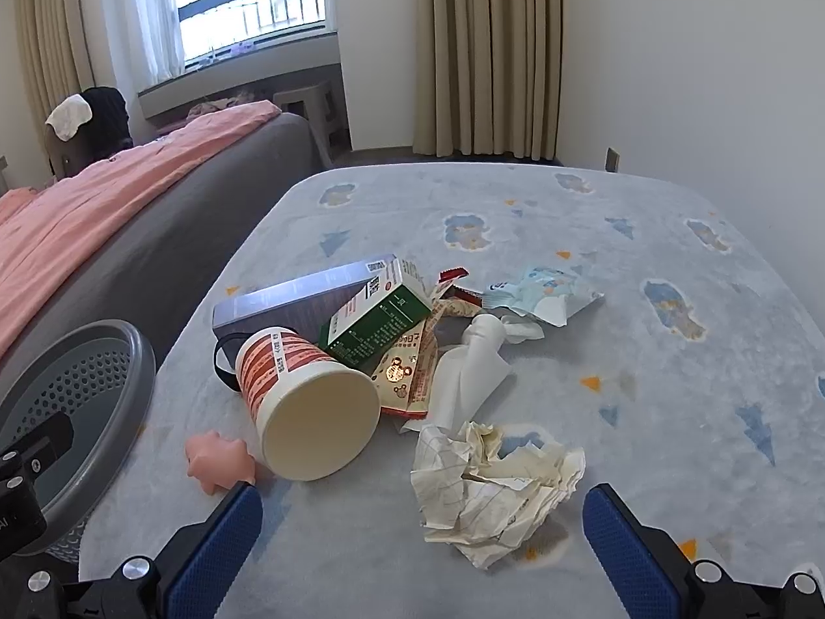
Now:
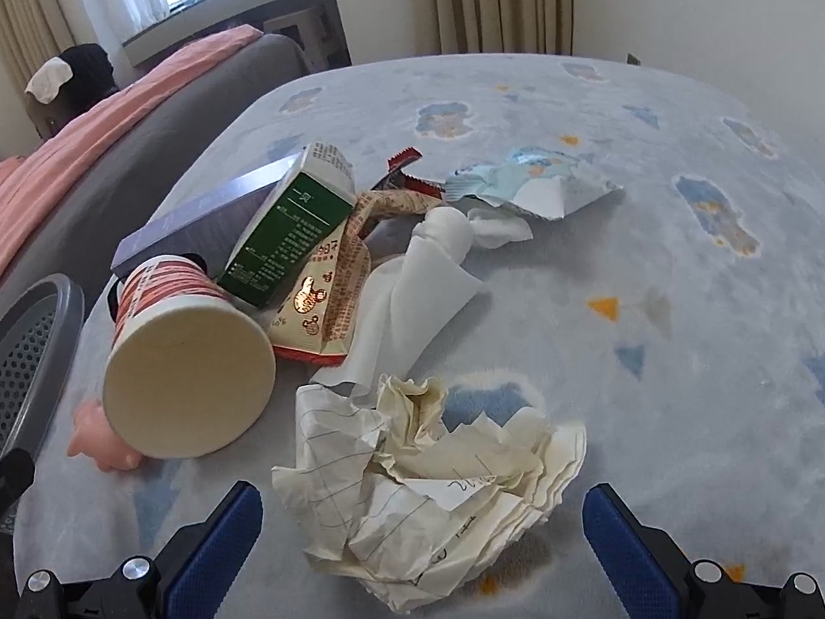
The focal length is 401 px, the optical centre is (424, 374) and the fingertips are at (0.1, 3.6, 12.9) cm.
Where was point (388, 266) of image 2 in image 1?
[453, 353]
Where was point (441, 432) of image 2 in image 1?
[502, 455]
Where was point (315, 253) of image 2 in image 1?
[401, 340]
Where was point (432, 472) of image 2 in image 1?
[500, 476]
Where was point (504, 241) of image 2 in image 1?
[524, 339]
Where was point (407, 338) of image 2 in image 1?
[470, 401]
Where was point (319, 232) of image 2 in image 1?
[404, 326]
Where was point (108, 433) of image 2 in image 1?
[233, 462]
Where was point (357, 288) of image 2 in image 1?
[429, 367]
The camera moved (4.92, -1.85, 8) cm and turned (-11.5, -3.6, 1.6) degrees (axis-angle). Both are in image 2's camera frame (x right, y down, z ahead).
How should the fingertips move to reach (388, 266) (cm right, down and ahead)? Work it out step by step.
In image 1: (453, 353)
Lens distortion: small
With the camera's turn undone = (453, 353) rotated by (11.5, 3.6, -1.6) degrees = (478, 269)
Shift in x = 478 - 388 = 90 px
Pixels from centre = 478 - 424 = 54 px
Depth = (focal length * move right - pixels from centre * move ahead) / shift = (401 * 4.92 - 54 * 8) / 90 = (1972.92 - 432) / 90 = 1540.92 / 90 = 17.1 cm
Right of the camera = (x - centre x) * depth / focal length = (388 - 424) * 17.1 / 401 = -1.5 cm
Down from the camera = (y - centre y) * depth / focal length = (266 - 374) * 17.1 / 401 = -4.6 cm
From the fingertips = (right, down, depth) - fingertips = (-1.5, -4.6, 17.1) - (0.1, 3.6, 12.9) = (-1.6, -8.2, 4.2) cm
Between the fingers? no
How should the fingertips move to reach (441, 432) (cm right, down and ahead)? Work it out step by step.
In image 1: (502, 455)
Lens distortion: small
With the camera's turn undone = (502, 455) rotated by (11.5, 3.6, -1.6) degrees = (528, 371)
Shift in x = 528 - 441 = 87 px
Pixels from centre = 528 - 424 = 104 px
Depth = (focal length * move right - pixels from centre * move ahead) / shift = (401 * 4.92 - 104 * 8) / 87 = (1972.92 - 832) / 87 = 1140.92 / 87 = 13.1 cm
Right of the camera = (x - centre x) * depth / focal length = (441 - 424) * 13.1 / 401 = 0.6 cm
Down from the camera = (y - centre y) * depth / focal length = (432 - 374) * 13.1 / 401 = 1.9 cm
From the fingertips = (right, down, depth) - fingertips = (0.6, 1.9, 13.1) - (0.1, 3.6, 12.9) = (0.5, -1.7, 0.2) cm
Between the fingers? maybe
